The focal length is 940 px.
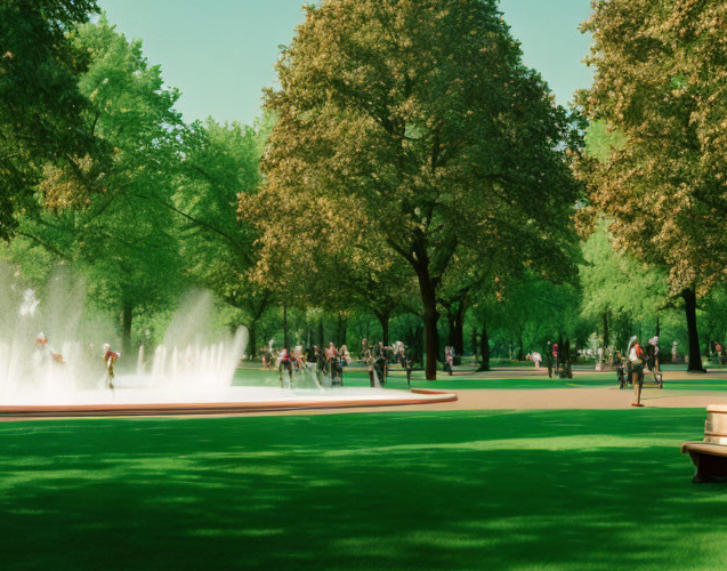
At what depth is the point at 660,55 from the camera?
27.8 m

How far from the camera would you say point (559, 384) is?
124 feet

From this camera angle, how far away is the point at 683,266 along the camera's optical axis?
27.1 m

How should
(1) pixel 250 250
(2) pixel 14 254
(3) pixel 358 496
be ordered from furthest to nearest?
(1) pixel 250 250 > (2) pixel 14 254 > (3) pixel 358 496

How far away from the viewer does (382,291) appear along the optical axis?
4665cm

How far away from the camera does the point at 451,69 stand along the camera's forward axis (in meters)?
35.9

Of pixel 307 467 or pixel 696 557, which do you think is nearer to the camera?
pixel 696 557

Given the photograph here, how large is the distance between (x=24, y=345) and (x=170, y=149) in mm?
11865

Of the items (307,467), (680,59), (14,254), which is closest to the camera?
(307,467)

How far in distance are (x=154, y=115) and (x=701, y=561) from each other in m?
41.5

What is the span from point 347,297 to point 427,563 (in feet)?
127

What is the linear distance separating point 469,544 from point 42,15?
1672 centimetres

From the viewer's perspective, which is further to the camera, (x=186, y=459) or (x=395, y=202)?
(x=395, y=202)

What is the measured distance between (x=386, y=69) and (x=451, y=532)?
3130cm

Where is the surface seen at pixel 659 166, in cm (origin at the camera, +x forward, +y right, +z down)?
(2699, 845, -341)

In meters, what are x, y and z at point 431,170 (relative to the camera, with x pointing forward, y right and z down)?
(36.91, 2.69, -4.50)

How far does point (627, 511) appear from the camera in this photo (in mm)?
8667

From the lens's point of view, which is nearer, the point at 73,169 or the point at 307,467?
the point at 307,467

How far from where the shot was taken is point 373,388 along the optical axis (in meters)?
32.7

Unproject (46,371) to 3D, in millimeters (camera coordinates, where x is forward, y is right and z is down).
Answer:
(33168, -11225, 3046)

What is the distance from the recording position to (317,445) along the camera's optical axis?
1447 cm

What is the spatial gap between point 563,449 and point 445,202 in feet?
83.5

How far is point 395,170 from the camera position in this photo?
36201 mm
